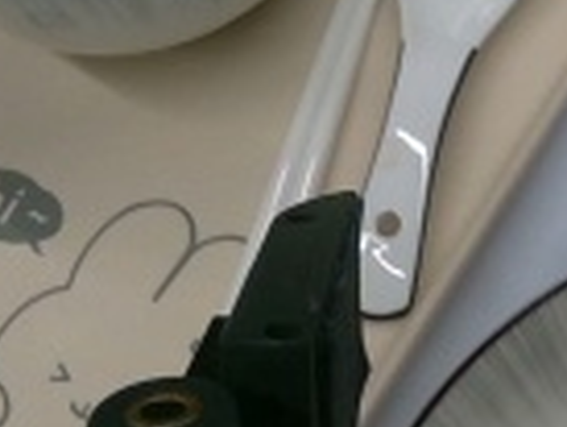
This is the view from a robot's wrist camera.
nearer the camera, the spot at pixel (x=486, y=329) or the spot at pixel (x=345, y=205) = spot at pixel (x=345, y=205)
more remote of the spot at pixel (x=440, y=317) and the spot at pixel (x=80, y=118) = spot at pixel (x=80, y=118)
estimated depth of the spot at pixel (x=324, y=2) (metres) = 0.249
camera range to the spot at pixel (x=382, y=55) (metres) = 0.237
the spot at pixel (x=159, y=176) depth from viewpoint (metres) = 0.235
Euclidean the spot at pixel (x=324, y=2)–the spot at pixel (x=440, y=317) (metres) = 0.097
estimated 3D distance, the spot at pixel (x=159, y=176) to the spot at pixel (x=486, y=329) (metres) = 0.092
